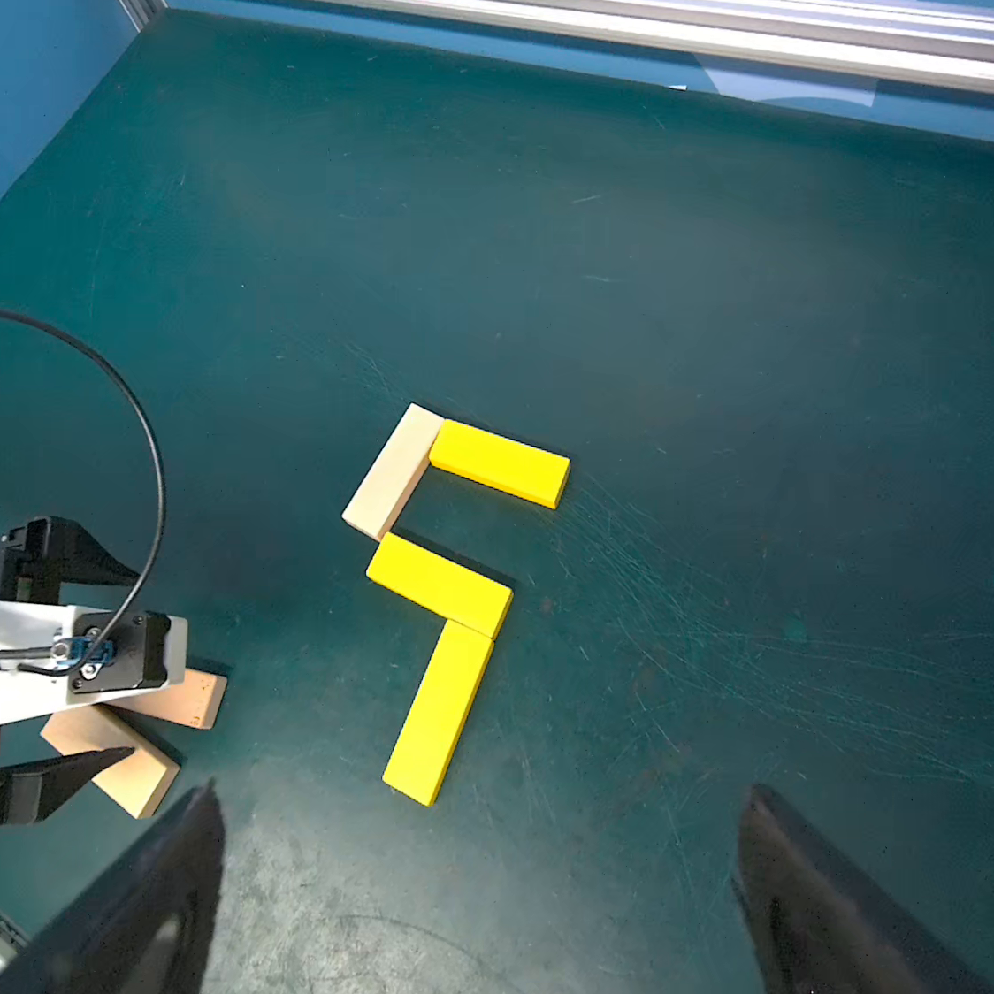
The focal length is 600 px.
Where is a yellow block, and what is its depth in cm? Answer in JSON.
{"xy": [435, 719], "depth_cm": 34.7}
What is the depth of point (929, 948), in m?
0.063
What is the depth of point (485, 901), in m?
0.318
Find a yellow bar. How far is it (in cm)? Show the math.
Pixel: (459, 594)
Opposite edges: (375, 554), (504, 615)
Apparent span = sqrt((504 - 375)^2 + (615 - 554)^2) = 143 px
Actual span: about 9.1 cm
Distance from the camera = focal length * actual span / apparent span = 600 * 9.1 / 143 = 38.2 cm
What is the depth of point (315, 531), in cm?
41.5
